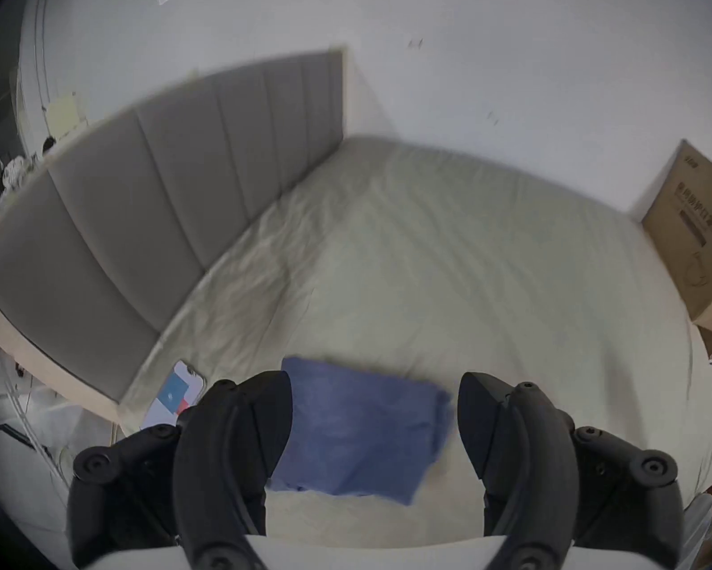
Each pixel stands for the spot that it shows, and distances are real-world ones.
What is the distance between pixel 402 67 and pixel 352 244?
73.2 cm

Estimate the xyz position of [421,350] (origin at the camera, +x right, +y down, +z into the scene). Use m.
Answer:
(0.104, 0.108, 0.395)

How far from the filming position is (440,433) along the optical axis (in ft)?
0.973

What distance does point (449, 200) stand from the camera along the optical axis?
0.667 meters

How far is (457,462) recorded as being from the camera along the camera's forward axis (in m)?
0.280

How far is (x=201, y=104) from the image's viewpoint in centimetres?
32.4

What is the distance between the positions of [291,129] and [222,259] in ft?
1.321

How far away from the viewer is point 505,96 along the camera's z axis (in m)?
0.631

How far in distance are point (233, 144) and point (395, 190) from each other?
0.461 metres

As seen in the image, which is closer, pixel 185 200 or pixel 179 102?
pixel 179 102

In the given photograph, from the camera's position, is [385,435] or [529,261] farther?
[529,261]

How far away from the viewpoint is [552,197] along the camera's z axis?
0.706 meters

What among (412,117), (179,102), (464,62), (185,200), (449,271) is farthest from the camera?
(412,117)

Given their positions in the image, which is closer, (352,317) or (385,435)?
(385,435)

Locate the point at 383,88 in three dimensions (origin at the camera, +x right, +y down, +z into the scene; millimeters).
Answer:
(92, -749, 774)

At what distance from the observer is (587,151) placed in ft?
2.032

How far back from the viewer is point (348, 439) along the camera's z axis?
11.78 inches

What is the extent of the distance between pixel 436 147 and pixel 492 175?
0.259 m

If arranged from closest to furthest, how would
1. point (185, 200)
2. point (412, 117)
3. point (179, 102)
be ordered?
point (179, 102) < point (185, 200) < point (412, 117)

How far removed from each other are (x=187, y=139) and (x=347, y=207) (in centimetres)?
42.5

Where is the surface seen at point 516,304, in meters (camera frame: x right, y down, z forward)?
(0.317, 0.045, 0.437)

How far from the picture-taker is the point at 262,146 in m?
0.527

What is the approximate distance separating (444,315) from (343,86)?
936mm
